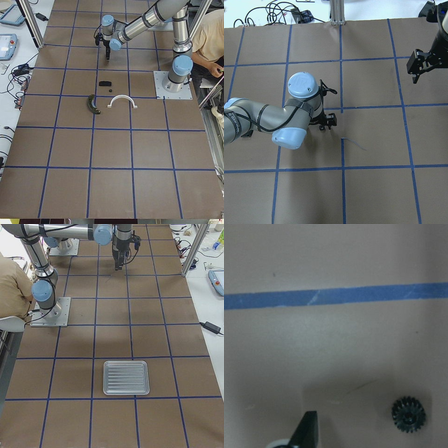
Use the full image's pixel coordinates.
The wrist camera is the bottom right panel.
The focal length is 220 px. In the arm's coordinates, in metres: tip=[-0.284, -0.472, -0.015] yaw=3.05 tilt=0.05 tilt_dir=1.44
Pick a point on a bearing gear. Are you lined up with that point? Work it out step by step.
Bearing gear: pixel (408, 414)
Where the gripper would land: (382, 414)
Offset right in the image ≈ 0.016 m
Offset up in the image ≈ 0.008 m
Image right, in the arm's axes = (cos(yaw), sin(yaw)) = (cos(3.05), sin(3.05)) = (-0.996, 0.091)
Image up, in the arm's axes = (-sin(yaw), cos(yaw)) = (-0.091, -0.996)
Move = offset right · image right + offset up · image up = 0.016 · (-0.996, 0.091) + 0.008 · (-0.091, -0.996) = (-0.017, -0.007) m
Target = tip + move = (-0.284, -0.472) + (-0.017, -0.007) = (-0.301, -0.479) m
Distance to move = √((-0.017)² + (-0.007)²) = 0.018 m
Lined up (within 0.02 m)? 0.018 < 0.02, so yes
